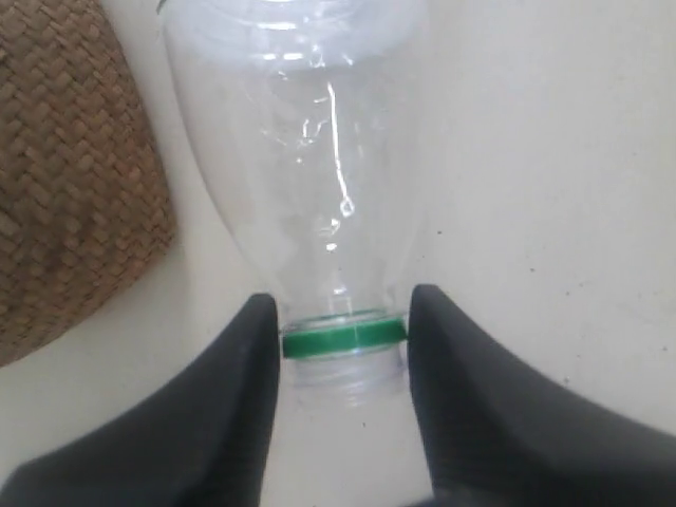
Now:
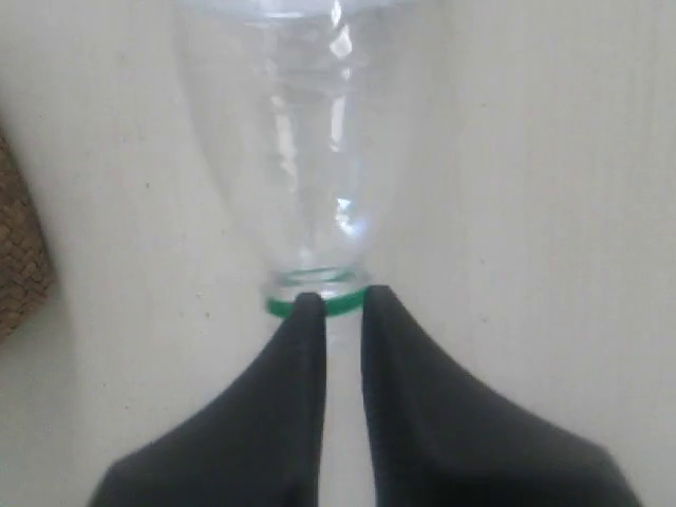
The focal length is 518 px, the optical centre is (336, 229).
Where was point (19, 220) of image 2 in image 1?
[150, 164]
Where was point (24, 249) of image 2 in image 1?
[154, 195]
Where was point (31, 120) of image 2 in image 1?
[164, 65]
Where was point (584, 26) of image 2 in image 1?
out of view
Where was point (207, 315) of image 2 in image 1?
[343, 270]
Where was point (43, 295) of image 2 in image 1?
[168, 245]
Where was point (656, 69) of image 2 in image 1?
out of view
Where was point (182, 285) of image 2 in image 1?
[316, 237]
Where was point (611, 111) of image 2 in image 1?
out of view
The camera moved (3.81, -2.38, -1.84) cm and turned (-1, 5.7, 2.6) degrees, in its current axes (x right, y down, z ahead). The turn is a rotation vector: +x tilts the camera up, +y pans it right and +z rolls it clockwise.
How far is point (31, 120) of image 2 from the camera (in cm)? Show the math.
In image 1: (164, 65)
Lens distortion: small
Corrected for the turn = (164, 65) rotated by (1, -5.7, -2.6) degrees = (95, 58)
Parallax in x = 95 − 31 = 64 px
Pixels from centre = 95 − 336 = -241 px
Depth = (focal length × move right − pixels from centre × move ahead) / parallax = (518 × 3.81 − (-241) × (-1.84)) / 64 = (1973.58 − 443.44) / 64 = 1530.14 / 64 = 23.9 cm
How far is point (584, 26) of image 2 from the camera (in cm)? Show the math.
In image 1: out of view, so can't triangulate
Estimated depth ≈ 14.3 cm
